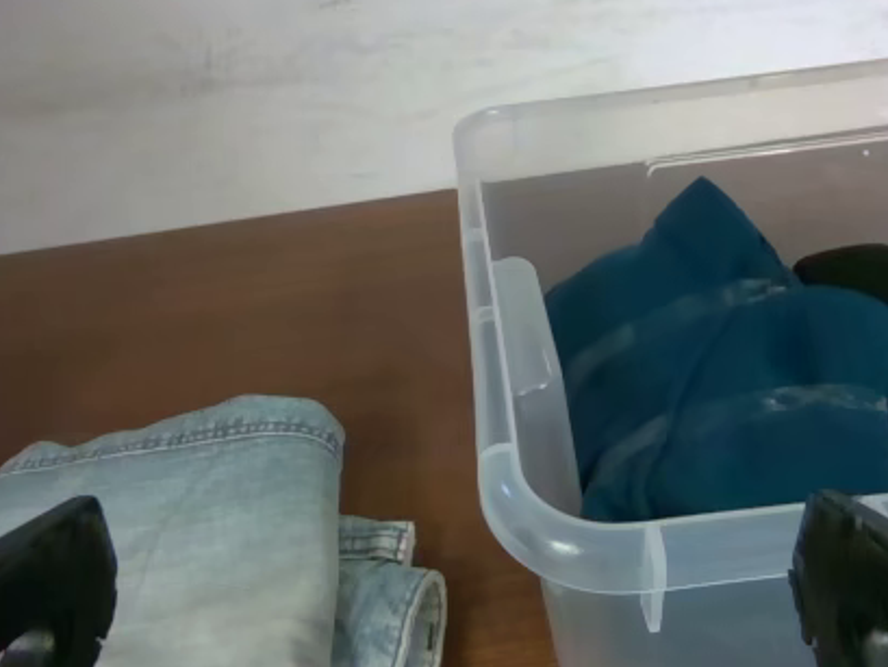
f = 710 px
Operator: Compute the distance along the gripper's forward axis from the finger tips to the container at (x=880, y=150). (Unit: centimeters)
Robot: Close to 28.9 centimeters.
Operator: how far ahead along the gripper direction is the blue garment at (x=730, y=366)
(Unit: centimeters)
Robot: 15.6 centimeters.
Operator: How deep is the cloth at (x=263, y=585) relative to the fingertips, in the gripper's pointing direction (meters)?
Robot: 0.102 meters in the pointing direction.
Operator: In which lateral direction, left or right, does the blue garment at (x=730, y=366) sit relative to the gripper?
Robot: The answer is right.
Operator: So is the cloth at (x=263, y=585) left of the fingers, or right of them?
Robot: Left.
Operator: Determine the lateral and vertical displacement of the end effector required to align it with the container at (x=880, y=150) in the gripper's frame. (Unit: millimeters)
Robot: The gripper should go 220 millimeters right and 27 millimeters down.
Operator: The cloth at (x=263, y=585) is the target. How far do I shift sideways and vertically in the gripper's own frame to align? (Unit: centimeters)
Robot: To center the cloth at (x=263, y=585) on the tool axis, the gripper moves 6.8 centimeters left and 13.0 centimeters down.
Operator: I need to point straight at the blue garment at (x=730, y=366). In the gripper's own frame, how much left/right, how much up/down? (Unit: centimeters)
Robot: Shift 10.3 centimeters right and 7.4 centimeters down.
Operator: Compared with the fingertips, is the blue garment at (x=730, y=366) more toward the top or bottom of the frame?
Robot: The blue garment at (x=730, y=366) is closer to the top edge than the fingertips.
